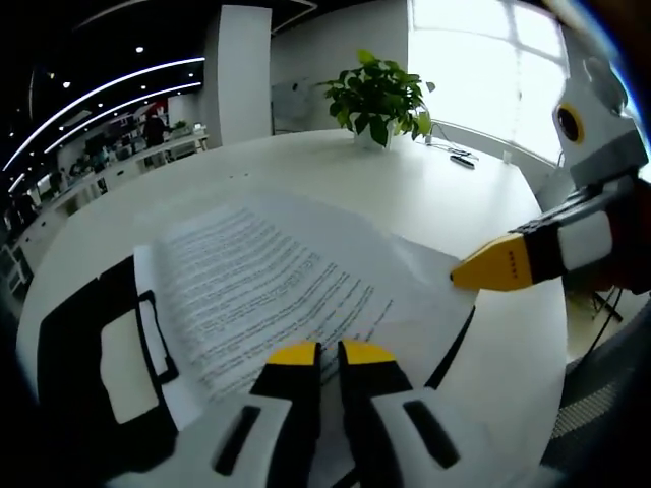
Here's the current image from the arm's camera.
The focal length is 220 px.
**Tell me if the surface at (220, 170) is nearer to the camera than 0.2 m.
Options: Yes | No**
No

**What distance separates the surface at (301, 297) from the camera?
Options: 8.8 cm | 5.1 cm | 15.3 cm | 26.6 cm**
15.3 cm

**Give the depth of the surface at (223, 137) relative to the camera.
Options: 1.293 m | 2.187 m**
2.187 m

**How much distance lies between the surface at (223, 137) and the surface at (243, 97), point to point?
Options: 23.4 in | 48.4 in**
23.4 in

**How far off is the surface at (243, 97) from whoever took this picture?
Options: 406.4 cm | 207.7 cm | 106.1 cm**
207.7 cm

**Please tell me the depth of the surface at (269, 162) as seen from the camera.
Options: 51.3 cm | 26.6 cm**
51.3 cm

